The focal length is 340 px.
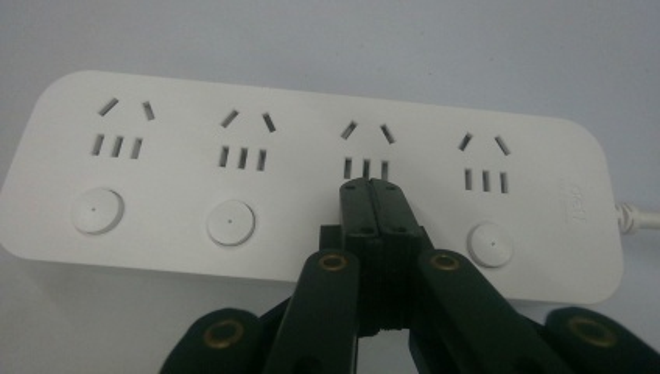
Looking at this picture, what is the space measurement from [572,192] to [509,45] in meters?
0.10

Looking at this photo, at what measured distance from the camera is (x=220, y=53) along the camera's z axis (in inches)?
6.35

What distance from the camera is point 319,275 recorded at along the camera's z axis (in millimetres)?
67

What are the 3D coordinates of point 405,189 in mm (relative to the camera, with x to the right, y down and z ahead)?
(25, 1, 112)

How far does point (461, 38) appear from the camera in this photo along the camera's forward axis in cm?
17.2

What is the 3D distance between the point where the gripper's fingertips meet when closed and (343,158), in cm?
1.7

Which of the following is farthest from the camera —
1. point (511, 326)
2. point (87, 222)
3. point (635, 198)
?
point (635, 198)

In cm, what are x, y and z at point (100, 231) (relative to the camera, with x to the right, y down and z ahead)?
(-6.9, 1.4, 10.2)

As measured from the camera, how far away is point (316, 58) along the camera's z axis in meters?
0.16

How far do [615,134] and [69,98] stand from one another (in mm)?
231

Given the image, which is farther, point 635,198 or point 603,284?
point 635,198

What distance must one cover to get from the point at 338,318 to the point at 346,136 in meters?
0.07

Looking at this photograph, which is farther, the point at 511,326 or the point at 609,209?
the point at 609,209

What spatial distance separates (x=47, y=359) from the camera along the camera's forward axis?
0.12 meters

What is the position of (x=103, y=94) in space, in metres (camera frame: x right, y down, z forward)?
(-0.078, -0.032, 0.117)

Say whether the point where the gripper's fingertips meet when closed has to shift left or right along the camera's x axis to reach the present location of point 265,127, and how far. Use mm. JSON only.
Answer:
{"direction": "left", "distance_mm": 31}

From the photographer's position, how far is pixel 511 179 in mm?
115

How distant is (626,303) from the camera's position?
13.7 centimetres

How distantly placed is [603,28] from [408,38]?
0.11 meters

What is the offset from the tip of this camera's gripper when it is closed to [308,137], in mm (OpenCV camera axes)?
(-16, -23, 3)

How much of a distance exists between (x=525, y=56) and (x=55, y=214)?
210 mm

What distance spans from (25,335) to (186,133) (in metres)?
0.09

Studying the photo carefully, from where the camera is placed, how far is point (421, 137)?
0.12 meters

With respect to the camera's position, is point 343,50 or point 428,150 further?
point 343,50

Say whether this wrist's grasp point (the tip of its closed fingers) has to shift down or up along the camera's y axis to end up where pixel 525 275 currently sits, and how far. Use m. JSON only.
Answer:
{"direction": "down", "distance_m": 0.021}

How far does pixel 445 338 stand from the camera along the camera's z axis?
5.8 centimetres

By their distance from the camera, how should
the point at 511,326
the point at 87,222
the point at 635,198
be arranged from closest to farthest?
the point at 511,326
the point at 87,222
the point at 635,198
